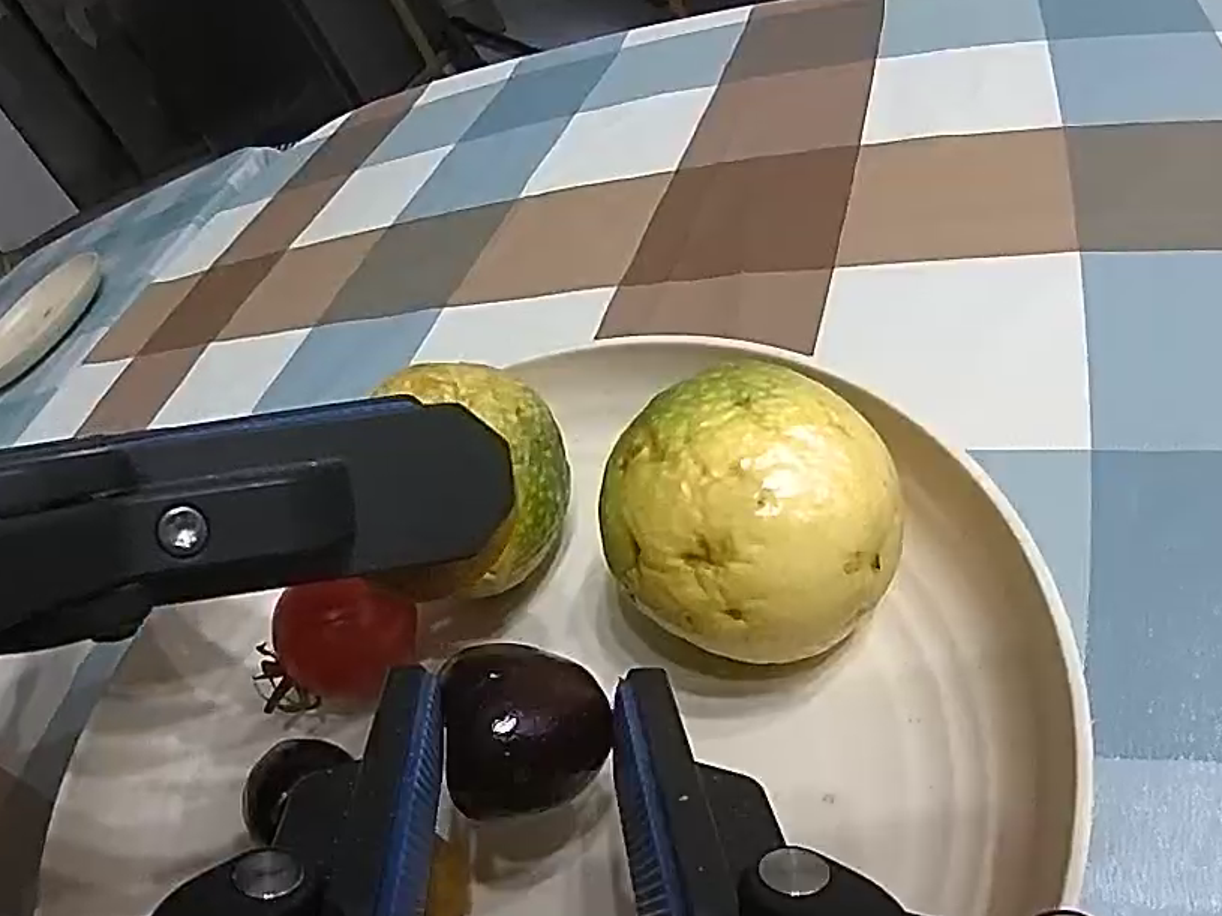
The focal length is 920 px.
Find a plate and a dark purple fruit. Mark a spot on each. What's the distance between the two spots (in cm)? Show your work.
Plate: pixel (59, 296), depth ≈ 84.1 cm
Dark purple fruit: pixel (525, 714), depth ≈ 12.1 cm
Gap in the image plane ≈ 51.9 cm
Depth gap = 84.1 - 12.1 = 72.0 cm
Straight-line distance = √(gap in the image plane² + depth gap²) = √(51.9² + 72.0²) = 88.8 cm
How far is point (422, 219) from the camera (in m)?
0.37
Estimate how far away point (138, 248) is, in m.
0.89
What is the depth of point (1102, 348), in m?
0.17
